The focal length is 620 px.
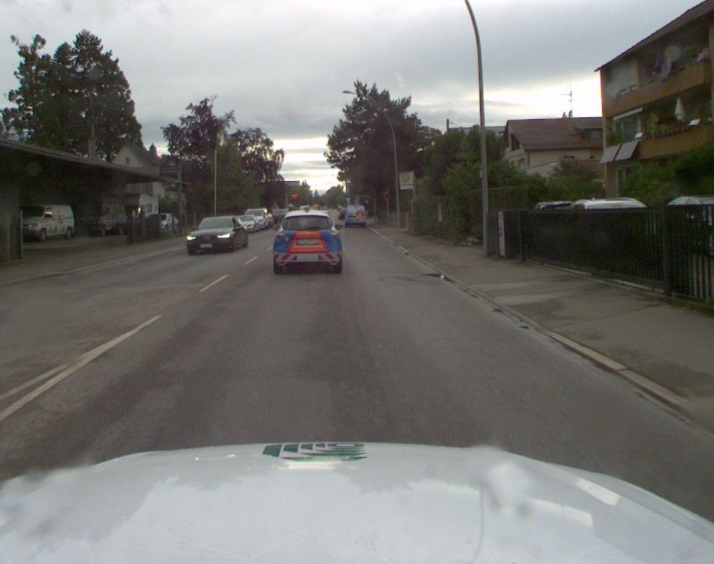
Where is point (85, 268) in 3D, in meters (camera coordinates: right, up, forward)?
(-8.58, 0.43, 18.90)

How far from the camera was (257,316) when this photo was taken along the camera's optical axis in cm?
901

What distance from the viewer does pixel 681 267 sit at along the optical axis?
28.9 ft

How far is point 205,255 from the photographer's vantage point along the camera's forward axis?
22217mm

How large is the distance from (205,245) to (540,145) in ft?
147

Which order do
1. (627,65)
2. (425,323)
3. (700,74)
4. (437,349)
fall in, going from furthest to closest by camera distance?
(627,65), (700,74), (425,323), (437,349)

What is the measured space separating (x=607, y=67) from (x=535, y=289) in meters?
29.9

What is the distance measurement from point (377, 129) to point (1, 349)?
48.1 m

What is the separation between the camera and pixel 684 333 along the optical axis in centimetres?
719

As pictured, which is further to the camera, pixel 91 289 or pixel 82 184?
pixel 82 184

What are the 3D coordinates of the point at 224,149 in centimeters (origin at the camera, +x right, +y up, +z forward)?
(-1352, 1322, 6047)

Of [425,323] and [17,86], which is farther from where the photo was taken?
[17,86]

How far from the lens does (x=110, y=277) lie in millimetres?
15363

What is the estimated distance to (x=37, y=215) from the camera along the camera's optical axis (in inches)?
1190

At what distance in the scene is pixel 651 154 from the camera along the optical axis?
1264 inches

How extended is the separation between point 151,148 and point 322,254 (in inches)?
2709

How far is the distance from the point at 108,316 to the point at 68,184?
32.2m

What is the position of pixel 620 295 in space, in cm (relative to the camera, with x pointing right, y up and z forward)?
(400, -15, 1002)

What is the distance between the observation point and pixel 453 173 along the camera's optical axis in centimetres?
2354

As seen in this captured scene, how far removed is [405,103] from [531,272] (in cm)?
4283

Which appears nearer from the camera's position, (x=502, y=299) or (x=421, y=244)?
(x=502, y=299)

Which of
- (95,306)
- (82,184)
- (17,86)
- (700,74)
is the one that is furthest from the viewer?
(17,86)

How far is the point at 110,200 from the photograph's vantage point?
37952 mm
